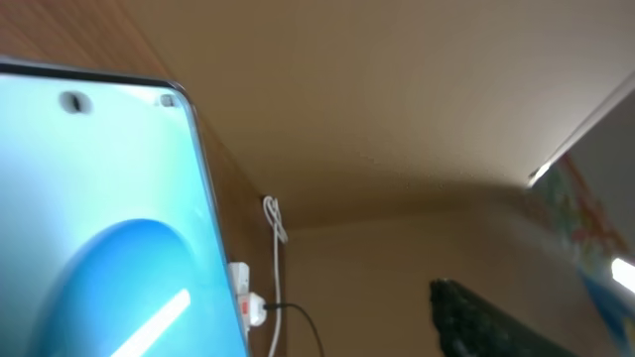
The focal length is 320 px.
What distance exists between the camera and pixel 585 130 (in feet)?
2.336

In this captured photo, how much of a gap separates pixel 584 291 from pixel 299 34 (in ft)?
3.034

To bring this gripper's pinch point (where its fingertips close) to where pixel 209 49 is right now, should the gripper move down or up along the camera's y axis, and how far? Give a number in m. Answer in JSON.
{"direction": "up", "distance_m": 0.207}

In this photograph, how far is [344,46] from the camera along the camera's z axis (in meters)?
0.450

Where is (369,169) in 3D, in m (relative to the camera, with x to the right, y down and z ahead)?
(0.117, -0.023, 0.737)

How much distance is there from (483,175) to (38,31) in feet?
2.871

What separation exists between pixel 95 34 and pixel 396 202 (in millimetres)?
752

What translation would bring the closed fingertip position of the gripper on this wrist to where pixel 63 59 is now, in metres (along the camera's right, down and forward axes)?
(-0.222, -0.139, 0.184)

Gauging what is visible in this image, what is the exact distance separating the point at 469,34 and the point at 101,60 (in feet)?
1.547

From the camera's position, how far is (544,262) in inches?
33.43

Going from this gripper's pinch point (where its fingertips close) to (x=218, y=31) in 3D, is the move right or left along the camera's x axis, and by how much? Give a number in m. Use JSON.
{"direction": "left", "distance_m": 0.125}

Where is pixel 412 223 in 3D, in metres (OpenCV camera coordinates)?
(0.275, 0.130, 0.944)

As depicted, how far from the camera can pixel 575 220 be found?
231.6 cm

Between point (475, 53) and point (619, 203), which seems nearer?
point (475, 53)

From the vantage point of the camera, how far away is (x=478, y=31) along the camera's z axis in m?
0.462

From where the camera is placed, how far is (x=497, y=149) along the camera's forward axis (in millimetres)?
734

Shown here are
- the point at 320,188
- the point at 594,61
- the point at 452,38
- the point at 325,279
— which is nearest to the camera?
the point at 452,38

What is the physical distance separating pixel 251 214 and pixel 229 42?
39.1cm

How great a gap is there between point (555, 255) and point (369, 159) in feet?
1.958

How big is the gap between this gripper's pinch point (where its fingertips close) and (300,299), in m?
0.839

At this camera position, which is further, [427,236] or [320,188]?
[427,236]

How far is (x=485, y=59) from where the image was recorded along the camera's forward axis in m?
0.509

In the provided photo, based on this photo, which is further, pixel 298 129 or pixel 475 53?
pixel 298 129

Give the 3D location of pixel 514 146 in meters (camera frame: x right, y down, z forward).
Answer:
(0.449, -0.076, 0.732)

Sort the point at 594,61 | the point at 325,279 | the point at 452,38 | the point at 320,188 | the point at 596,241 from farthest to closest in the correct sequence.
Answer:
the point at 596,241 → the point at 325,279 → the point at 320,188 → the point at 594,61 → the point at 452,38

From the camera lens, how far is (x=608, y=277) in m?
2.114

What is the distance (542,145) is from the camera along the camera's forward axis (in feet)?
2.452
